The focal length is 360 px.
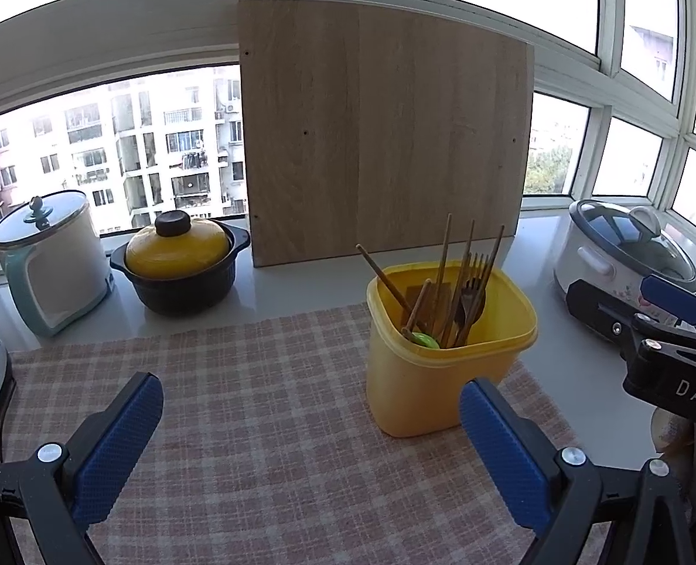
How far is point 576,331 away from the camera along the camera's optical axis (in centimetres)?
49.0

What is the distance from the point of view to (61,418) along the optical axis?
0.289m

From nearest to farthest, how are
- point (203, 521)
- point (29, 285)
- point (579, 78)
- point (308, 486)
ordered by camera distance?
point (203, 521)
point (308, 486)
point (29, 285)
point (579, 78)

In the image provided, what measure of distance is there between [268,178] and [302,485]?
40.6cm

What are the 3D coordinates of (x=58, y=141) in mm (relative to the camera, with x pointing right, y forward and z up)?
(-489, 437, 245)

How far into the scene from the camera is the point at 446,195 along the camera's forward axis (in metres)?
0.624

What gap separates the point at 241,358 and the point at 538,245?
64.5 cm

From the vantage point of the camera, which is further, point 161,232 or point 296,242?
point 296,242

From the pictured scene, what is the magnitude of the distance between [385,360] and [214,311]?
28.1cm

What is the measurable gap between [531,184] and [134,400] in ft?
3.368

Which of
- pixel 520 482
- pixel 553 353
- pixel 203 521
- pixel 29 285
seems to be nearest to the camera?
pixel 520 482

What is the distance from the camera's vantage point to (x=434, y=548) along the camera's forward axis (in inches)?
9.65

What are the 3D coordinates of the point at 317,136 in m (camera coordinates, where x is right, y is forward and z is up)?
(-0.042, 0.497, 0.213)

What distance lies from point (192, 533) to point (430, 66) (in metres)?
0.677

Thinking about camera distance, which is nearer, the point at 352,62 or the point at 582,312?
the point at 582,312

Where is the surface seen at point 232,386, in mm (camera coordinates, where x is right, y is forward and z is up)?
(-125, 372, -116)

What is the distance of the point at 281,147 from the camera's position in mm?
488

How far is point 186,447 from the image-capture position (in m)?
0.303

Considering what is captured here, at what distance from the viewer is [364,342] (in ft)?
1.464

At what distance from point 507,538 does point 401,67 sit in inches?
24.18

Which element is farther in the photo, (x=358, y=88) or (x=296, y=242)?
(x=296, y=242)

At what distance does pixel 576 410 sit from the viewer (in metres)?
0.369

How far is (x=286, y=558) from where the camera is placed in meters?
0.231
